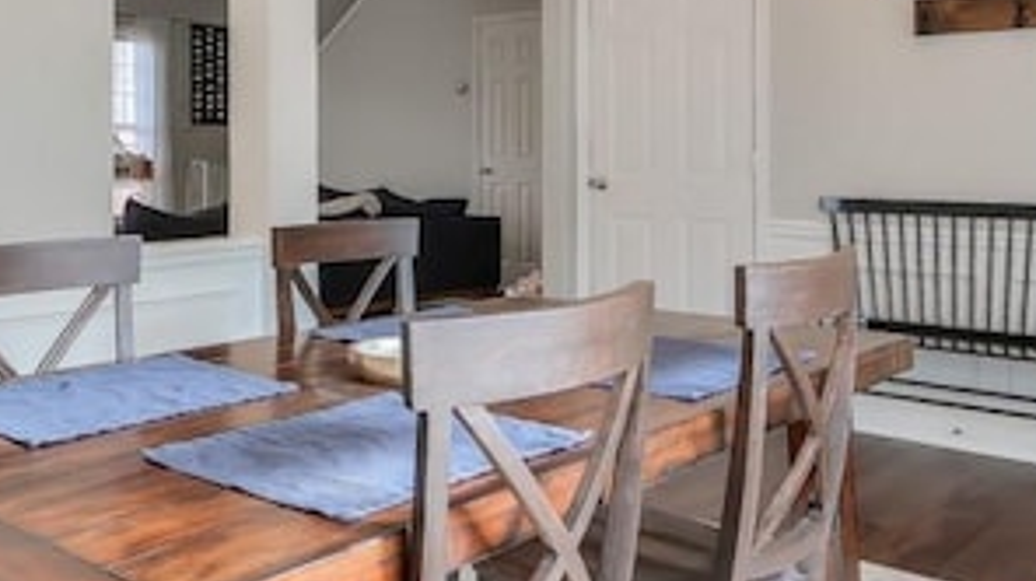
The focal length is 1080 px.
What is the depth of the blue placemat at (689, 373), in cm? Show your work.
Opposite edges: (650, 368), (740, 368)
True size ≈ 16.0 cm
Size in the image = 740 - 650 = 90 px
Distance = focal length * true size / size in the image = 1080 * 16.0 / 90 = 192.0 cm
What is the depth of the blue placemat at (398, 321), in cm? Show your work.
Opposite edges: (310, 334), (468, 309)
True size ≈ 34.6 cm
Size in the image = sqrt((468 - 310)^2 + (334 - 309)^2) = 160 px
Distance = focal length * true size / size in the image = 1080 * 34.6 / 160 = 233.6 cm
